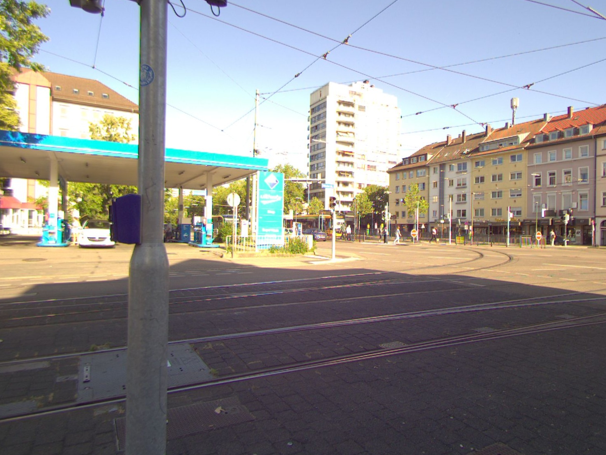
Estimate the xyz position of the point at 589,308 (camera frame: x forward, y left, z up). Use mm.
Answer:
(6727, -4957, -1354)

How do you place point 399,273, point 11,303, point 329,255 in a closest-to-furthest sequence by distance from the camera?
point 11,303, point 399,273, point 329,255

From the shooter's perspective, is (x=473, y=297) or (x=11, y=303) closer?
(x=11, y=303)

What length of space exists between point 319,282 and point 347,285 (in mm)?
817

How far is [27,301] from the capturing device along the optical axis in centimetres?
709

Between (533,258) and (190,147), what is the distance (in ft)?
59.0

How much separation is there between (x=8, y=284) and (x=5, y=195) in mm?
45606

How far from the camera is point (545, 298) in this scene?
7757mm

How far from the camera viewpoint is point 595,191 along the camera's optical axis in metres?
52.4

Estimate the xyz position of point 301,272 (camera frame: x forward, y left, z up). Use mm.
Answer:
(12204, 26, -1291)

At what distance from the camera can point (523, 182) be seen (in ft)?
203

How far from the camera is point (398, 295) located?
783cm

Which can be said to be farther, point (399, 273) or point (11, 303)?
point (399, 273)

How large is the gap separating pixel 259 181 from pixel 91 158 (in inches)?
404

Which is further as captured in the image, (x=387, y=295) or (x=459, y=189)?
(x=459, y=189)

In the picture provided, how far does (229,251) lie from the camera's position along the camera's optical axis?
59.3 ft

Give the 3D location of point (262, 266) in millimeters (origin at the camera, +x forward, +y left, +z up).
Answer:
(14446, 1418, -1326)

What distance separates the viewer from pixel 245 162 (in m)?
23.8

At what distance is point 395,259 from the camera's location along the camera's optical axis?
17.3 m

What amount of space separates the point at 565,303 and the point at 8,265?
614 inches

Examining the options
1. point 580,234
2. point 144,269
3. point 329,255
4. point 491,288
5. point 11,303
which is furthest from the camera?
point 580,234

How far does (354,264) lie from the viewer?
49.2 ft

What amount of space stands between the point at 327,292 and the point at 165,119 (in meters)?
6.80
